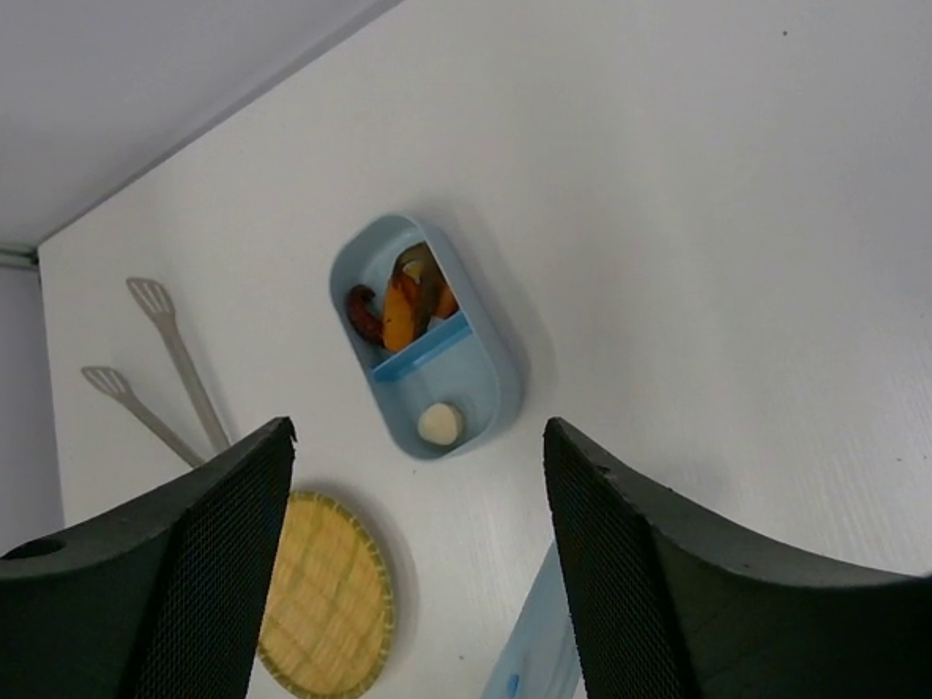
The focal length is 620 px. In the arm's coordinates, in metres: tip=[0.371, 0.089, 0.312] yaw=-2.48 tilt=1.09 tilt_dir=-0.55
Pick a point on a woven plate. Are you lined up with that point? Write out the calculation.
Woven plate: at (330, 611)
Spot straight below the gripper: (672, 413)
Offset right in the picture ≈ -0.283 m
Offset up in the picture ≈ -0.174 m
Picture right, in the arm's axes = (cos(yaw), sin(yaw)) = (cos(-2.48), sin(-2.48)) = (-0.789, -0.614)
Picture up, in the arm's axes = (-sin(yaw), cos(yaw)) = (0.614, -0.789)
Move = offset right * picture right + offset up * picture up = -0.283 * (-0.789, -0.614) + (-0.174) * (0.614, -0.789) = (0.116, 0.311) m
New position = tip + move = (0.371, 0.089) + (0.116, 0.311) = (0.487, 0.400) m
Length of the move = sqrt(0.116^2 + 0.311^2) = 0.332 m
Lined up (within 0.02 m)? 0.332 >= 0.02, so no
